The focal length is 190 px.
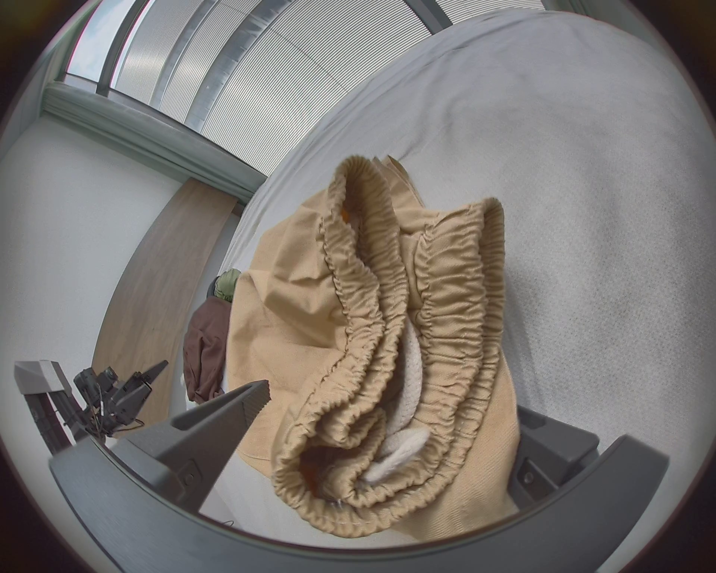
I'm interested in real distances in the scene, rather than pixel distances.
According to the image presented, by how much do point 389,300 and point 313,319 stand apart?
46mm

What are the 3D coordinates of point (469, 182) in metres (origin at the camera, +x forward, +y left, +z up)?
(0.110, -0.076, 0.071)

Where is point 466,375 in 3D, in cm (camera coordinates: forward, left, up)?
(7.2, -4.7, -3.8)

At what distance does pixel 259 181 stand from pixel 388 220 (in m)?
1.38

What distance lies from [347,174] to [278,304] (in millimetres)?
83

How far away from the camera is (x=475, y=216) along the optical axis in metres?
0.07

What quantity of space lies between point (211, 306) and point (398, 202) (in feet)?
1.83

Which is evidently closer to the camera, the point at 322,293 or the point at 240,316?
the point at 322,293

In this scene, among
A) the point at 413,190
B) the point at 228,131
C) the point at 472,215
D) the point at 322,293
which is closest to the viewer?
the point at 472,215

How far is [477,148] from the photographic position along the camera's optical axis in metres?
0.11

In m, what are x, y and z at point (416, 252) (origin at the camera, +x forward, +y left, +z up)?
(0.083, -0.026, 0.015)

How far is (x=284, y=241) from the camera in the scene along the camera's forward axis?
12.7 centimetres

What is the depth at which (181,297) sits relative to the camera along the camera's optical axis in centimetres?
73.5

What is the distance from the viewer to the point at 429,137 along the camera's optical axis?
152 millimetres

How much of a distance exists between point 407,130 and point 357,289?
211 mm

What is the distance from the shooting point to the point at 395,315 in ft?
0.29

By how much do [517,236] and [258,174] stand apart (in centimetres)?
143.0

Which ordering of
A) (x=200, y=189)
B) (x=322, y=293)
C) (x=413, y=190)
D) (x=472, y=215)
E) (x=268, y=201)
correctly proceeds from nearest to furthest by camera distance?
(x=472, y=215)
(x=322, y=293)
(x=413, y=190)
(x=268, y=201)
(x=200, y=189)

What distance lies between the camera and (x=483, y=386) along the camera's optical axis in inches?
2.76

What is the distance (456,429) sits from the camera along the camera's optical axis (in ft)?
0.23

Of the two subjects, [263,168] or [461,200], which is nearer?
[461,200]

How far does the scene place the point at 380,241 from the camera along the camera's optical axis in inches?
3.46

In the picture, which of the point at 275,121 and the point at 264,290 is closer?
the point at 264,290
